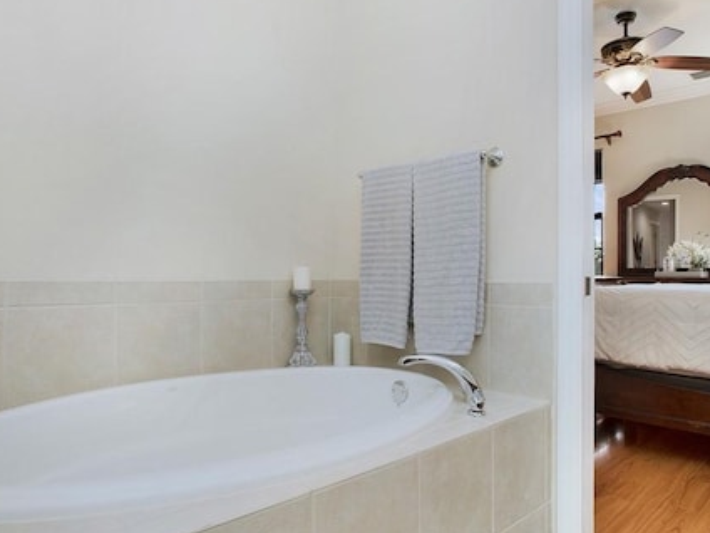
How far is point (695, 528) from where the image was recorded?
167 cm

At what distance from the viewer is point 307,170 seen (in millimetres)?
2133

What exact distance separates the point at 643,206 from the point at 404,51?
12.2 ft

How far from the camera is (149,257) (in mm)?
1664

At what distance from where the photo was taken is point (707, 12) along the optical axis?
314cm

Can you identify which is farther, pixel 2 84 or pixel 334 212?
pixel 334 212

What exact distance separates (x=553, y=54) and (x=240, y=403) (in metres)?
1.47

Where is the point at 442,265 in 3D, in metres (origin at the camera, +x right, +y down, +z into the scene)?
(0.30, 0.00, 1.68)

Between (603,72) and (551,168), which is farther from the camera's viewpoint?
(603,72)

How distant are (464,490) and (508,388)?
53 centimetres

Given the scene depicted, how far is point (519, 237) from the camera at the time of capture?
5.11 ft

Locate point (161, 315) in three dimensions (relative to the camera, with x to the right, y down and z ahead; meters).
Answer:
(-0.64, 0.16, 1.67)

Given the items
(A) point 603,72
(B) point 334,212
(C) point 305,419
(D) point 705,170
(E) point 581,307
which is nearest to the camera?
(E) point 581,307

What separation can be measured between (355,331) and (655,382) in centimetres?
144

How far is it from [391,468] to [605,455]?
193 centimetres

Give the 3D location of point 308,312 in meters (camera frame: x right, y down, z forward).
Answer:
(-0.19, 0.20, 2.10)

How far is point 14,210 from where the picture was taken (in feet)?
4.68

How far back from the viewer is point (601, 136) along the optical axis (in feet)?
16.4

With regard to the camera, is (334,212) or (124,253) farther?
(334,212)

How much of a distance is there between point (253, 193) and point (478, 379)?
1084 mm

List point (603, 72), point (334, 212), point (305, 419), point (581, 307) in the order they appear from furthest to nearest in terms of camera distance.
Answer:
point (603, 72) > point (334, 212) > point (305, 419) > point (581, 307)

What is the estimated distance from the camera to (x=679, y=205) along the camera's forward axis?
4.43m
